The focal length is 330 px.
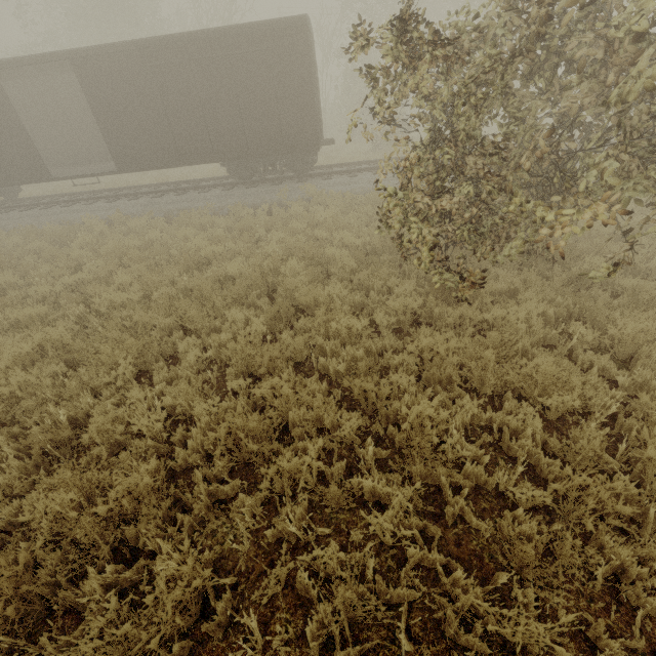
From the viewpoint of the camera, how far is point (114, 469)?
381 cm

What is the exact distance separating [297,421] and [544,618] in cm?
285

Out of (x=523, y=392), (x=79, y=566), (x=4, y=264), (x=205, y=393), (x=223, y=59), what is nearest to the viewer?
(x=79, y=566)

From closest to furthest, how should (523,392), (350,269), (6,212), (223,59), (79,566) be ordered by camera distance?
(79,566) < (523,392) < (350,269) < (223,59) < (6,212)

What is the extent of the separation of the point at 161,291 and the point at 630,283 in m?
8.96

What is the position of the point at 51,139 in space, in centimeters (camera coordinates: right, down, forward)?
(-1282, -873, 1522)

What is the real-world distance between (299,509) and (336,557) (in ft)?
1.79

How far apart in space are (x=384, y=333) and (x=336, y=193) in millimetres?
8438

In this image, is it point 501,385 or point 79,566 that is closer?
point 79,566

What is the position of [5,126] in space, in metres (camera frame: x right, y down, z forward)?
(-11.80, -7.37, 12.01)

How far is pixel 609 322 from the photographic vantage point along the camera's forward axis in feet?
17.1

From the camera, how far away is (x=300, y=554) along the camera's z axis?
3.19m

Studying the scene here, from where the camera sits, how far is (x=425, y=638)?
2.62m

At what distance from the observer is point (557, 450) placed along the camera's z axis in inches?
145

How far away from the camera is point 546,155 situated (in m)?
5.44

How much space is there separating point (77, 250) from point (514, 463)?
1180 centimetres

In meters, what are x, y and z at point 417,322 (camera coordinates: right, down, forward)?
(1.65, -0.10, 6.04)

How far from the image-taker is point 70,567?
3.04 metres

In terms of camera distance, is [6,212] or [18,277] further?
[6,212]

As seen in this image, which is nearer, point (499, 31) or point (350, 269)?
point (499, 31)

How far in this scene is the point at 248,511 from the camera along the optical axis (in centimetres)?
344

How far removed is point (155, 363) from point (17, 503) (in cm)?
231

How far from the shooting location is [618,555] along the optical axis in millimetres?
2713
